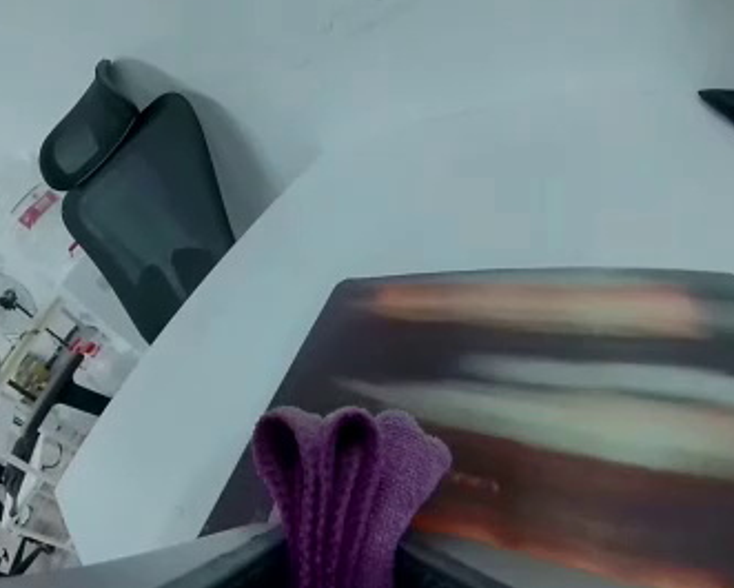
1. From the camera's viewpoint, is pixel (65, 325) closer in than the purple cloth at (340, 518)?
No
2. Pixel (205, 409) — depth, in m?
0.211 metres
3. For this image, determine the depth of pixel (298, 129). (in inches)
21.7 inches
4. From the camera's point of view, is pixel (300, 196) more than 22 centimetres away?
Yes
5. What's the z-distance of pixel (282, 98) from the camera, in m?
0.514 metres
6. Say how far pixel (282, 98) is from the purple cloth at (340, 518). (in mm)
593 millimetres
